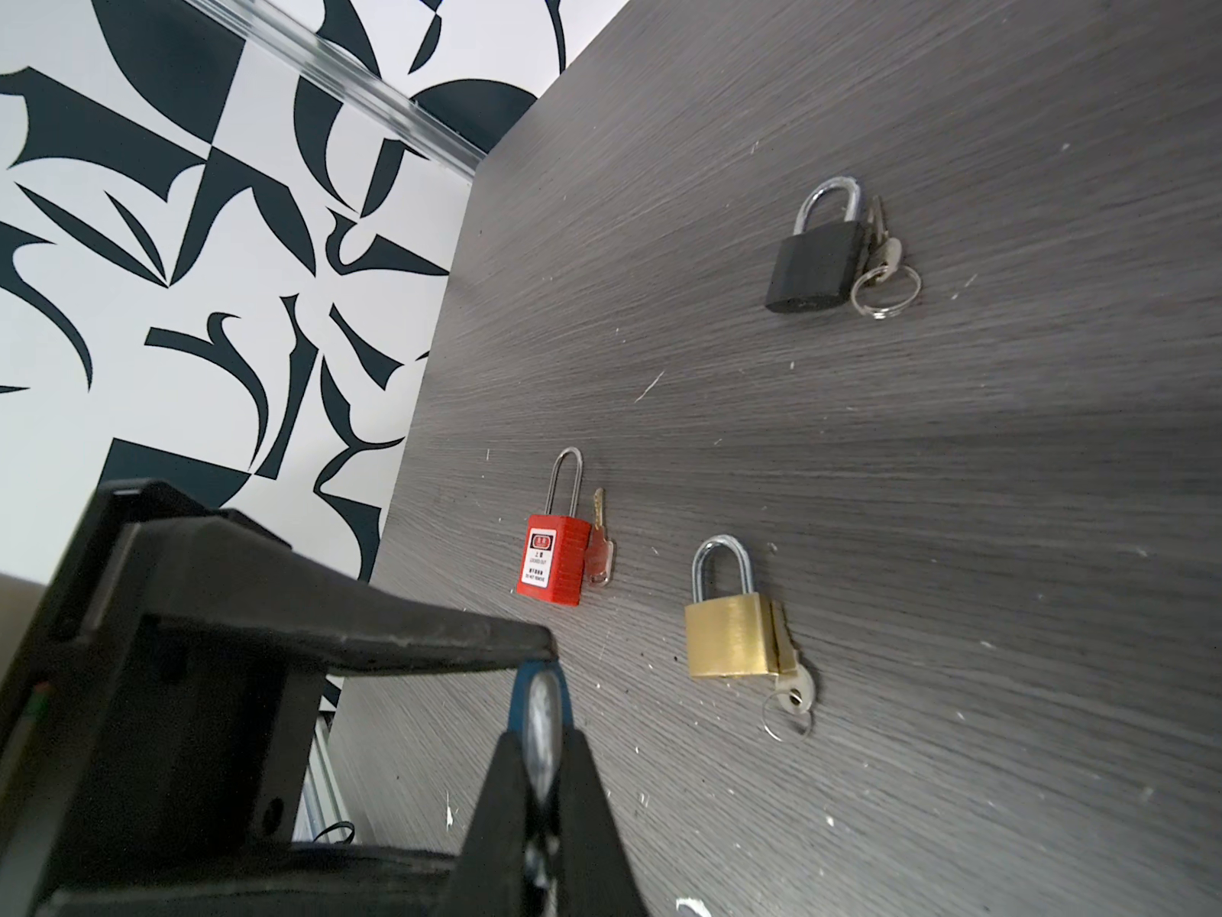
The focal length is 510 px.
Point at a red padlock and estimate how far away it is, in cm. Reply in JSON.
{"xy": [555, 542], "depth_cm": 28.8}
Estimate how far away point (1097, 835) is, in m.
0.117
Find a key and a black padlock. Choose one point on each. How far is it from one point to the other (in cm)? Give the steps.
Key: at (601, 545), depth ≈ 28.3 cm
Black padlock: at (820, 256), depth ≈ 20.3 cm
Offset in the image plane ≈ 14.2 cm
Depth offset = 28.3 - 20.3 = 8.0 cm
Total distance = √(offset in the image plane² + depth offset²) = √(14.2² + 8.0²) = 16.3 cm
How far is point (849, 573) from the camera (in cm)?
17.5
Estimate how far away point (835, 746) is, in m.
0.165
